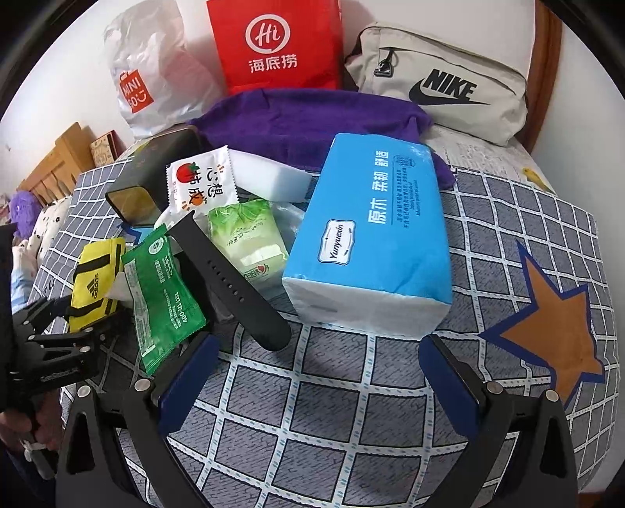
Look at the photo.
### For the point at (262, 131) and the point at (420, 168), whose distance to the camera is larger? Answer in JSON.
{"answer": "point at (262, 131)"}

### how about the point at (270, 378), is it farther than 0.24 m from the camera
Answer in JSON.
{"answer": false}

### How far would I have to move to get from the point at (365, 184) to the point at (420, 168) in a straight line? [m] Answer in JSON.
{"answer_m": 0.049}

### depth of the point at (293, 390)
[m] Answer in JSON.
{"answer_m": 0.135}

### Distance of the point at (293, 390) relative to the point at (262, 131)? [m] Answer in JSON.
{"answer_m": 0.332}

